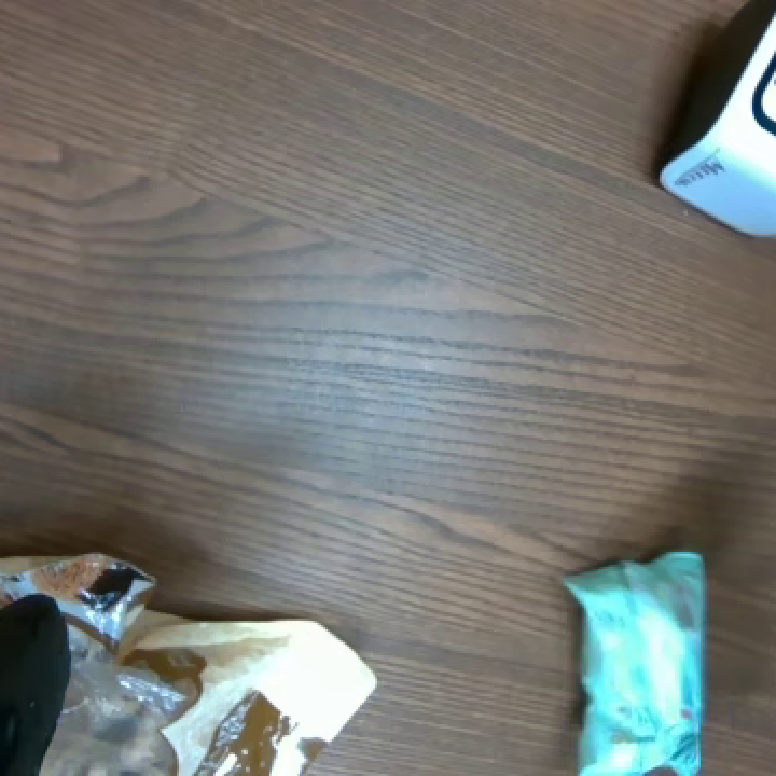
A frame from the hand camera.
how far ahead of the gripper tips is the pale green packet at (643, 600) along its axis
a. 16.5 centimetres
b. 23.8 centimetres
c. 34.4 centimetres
b
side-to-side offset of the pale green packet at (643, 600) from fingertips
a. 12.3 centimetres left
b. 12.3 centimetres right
b
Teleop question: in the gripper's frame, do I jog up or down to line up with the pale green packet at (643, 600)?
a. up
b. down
b
